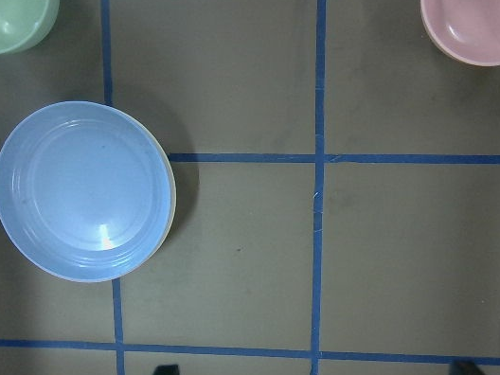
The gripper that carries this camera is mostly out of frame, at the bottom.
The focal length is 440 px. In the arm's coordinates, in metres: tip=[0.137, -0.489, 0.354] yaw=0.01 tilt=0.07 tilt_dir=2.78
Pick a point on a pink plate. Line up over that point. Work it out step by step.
Pink plate: at (480, 25)
Where the gripper would land: (311, 236)
Offset right in the image ≈ 0.183 m
Offset up in the image ≈ 0.226 m
Image right, in the arm's axes = (cos(yaw), sin(yaw)) = (cos(0.01), sin(0.01)) = (1.000, 0.010)
Image up, in the arm's axes = (-sin(yaw), cos(yaw)) = (-0.010, 1.000)
Move = offset right * image right + offset up * image up = 0.183 * (1.000, 0.010) + 0.226 * (-0.010, 1.000) = (0.181, 0.228) m
Goal = tip + move = (0.137, -0.489) + (0.181, 0.228) = (0.318, -0.261) m
Distance to move = sqrt(0.181^2 + 0.228^2) = 0.291 m
Lined up before moving (within 0.02 m)? 0.291 >= 0.02, so no
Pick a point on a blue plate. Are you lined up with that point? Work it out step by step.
Blue plate: at (84, 187)
Where the gripper would land: (311, 236)
Offset right in the image ≈ -0.268 m
Offset up in the image ≈ 0.065 m
Image right, in the arm's axes = (cos(yaw), sin(yaw)) = (cos(0.01), sin(0.01)) = (1.000, 0.010)
Image up, in the arm's axes = (-sin(yaw), cos(yaw)) = (-0.010, 1.000)
Move = offset right * image right + offset up * image up = -0.268 * (1.000, 0.010) + 0.065 * (-0.010, 1.000) = (-0.269, 0.062) m
Goal = tip + move = (0.137, -0.489) + (-0.269, 0.062) = (-0.132, -0.427) m
Distance to move = sqrt((-0.269)^2 + 0.062^2) = 0.276 m
Lined up (within 0.02 m)? 0.276 >= 0.02, so no
